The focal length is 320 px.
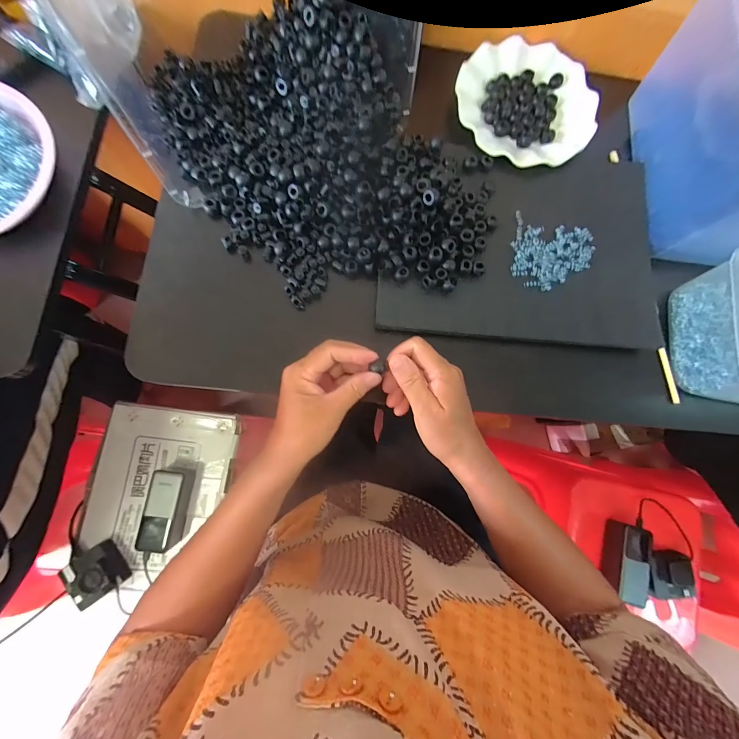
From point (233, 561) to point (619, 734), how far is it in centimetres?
28.2

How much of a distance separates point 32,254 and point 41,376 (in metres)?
0.256

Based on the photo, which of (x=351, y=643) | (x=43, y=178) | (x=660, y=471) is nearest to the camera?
(x=351, y=643)

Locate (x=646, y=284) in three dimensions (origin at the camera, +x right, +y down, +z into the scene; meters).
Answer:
(0.343, -0.105, 0.401)

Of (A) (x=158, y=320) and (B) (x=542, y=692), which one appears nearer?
(B) (x=542, y=692)

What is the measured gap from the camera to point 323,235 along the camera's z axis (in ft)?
1.206

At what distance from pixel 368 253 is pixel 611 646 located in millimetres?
409

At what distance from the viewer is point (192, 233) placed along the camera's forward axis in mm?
373

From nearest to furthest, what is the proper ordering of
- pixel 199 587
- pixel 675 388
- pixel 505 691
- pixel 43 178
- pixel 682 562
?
pixel 505 691, pixel 199 587, pixel 43 178, pixel 675 388, pixel 682 562

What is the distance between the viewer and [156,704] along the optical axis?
0.665 feet

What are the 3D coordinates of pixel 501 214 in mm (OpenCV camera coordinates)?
(164, -192, 399)

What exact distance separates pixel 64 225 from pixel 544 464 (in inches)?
36.94

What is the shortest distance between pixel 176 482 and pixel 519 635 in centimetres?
54.9

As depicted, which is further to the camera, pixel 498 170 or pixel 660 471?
pixel 660 471

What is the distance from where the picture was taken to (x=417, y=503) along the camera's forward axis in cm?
40.7

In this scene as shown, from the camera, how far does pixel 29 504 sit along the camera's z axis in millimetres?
485

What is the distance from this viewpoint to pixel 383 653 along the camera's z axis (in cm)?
20.8

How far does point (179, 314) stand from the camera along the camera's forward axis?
361 millimetres

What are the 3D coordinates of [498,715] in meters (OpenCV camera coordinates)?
(0.070, 0.188, 0.175)

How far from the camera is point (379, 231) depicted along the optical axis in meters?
0.373

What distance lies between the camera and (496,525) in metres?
0.308

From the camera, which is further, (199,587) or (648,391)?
(648,391)

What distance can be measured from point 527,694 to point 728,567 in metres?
1.408
